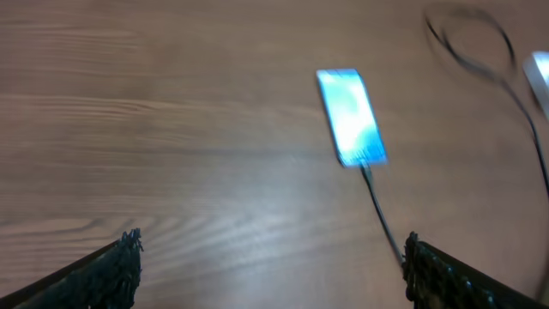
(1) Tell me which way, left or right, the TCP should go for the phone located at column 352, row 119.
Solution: Right.
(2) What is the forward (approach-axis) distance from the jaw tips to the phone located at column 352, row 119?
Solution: 33.7 cm.
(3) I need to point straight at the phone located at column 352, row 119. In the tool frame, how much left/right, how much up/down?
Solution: Right 11.8 cm and down 6.7 cm.
